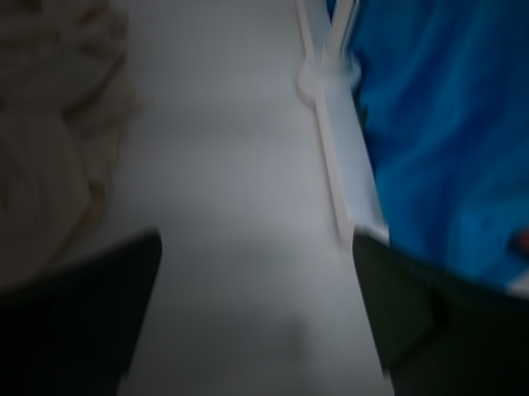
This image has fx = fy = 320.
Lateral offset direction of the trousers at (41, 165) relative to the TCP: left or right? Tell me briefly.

My answer: left.

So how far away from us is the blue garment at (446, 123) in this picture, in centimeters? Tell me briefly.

18.9 centimetres.

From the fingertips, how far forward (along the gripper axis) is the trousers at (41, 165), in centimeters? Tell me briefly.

The trousers at (41, 165): 10.1 centimetres.

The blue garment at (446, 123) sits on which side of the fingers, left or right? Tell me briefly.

Right for the blue garment at (446, 123).

